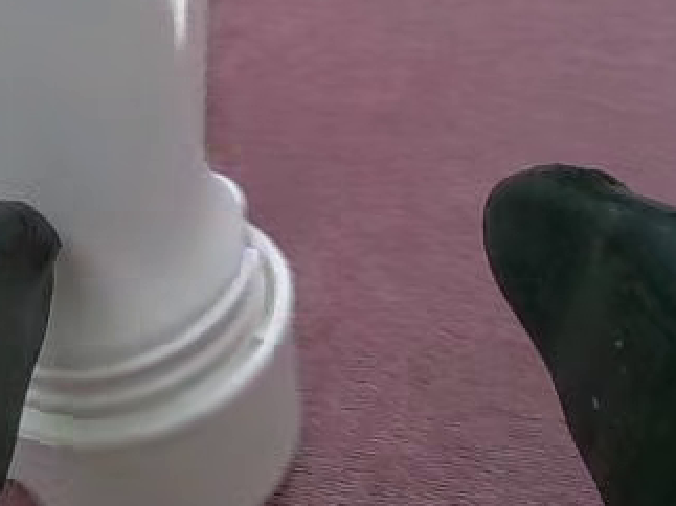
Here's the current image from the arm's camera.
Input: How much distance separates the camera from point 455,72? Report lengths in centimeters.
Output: 26.3 centimeters
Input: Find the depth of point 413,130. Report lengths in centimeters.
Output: 23.6 centimeters
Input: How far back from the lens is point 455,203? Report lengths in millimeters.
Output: 208 millimeters
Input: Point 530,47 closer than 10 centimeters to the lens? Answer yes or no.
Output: no
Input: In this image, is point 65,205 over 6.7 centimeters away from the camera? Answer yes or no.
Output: yes
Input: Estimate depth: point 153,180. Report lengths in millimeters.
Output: 107 millimeters
